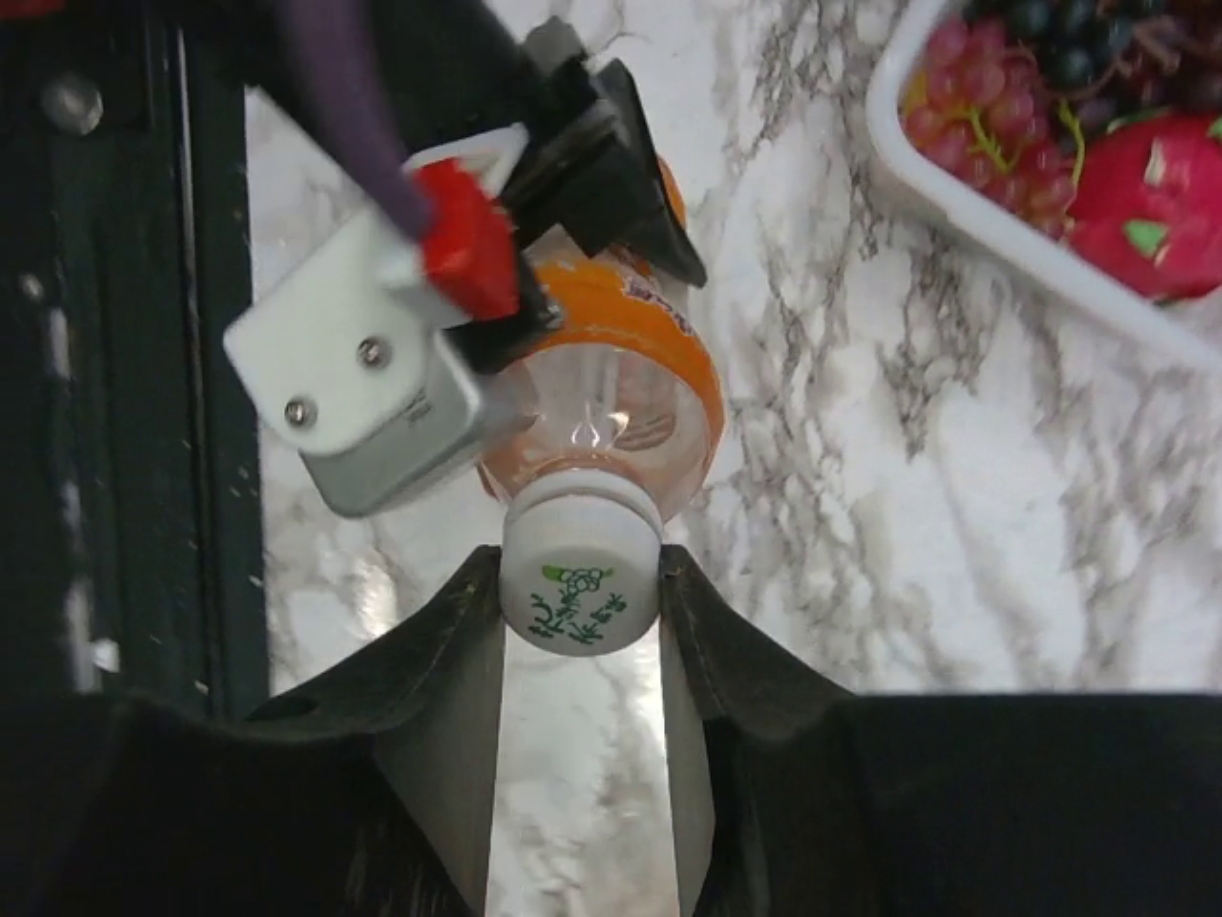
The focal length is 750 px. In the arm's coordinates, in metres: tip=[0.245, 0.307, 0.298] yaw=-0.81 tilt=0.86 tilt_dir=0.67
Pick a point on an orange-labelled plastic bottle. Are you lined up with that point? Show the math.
Orange-labelled plastic bottle: pixel (613, 449)
Where the gripper would land if it went straight down: (585, 561)
Error right in the image ≈ 0.007 m
Error up in the image ≈ 0.022 m
Image right, in the arm's axes = (cos(yaw), sin(yaw)) = (cos(-0.81), sin(-0.81)) = (0.689, -0.724)
Image up, in the arm's axes = (-sin(yaw), cos(yaw)) = (0.724, 0.689)
Move = error right × image right + error up × image up = 0.007 × (0.689, -0.724) + 0.022 × (0.724, 0.689) = (0.021, 0.010) m
Goal = tip + move = (0.245, 0.307) + (0.021, 0.010) = (0.266, 0.317) m
Distance to move = √(0.021² + 0.010²) = 0.023 m
Lined up (within 0.02 m)? 0.023 ≥ 0.02, so no
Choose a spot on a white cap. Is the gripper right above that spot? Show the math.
White cap: pixel (583, 530)
Where the gripper would land if it went straight down: (585, 561)
Error right in the image ≈ -0.002 m
Error up in the image ≈ 0.008 m
Image right, in the arm's axes = (cos(yaw), sin(yaw)) = (cos(-0.81), sin(-0.81)) = (0.689, -0.724)
Image up, in the arm's axes = (-sin(yaw), cos(yaw)) = (0.724, 0.689)
Move = error right × image right + error up × image up = -0.002 × (0.689, -0.724) + 0.008 × (0.724, 0.689) = (0.004, 0.007) m
Goal = tip + move = (0.245, 0.307) + (0.004, 0.007) = (0.249, 0.314) m
Distance to move = √(0.004² + 0.007²) = 0.008 m
Lined up (within 0.02 m)? 0.008 < 0.02, so yes
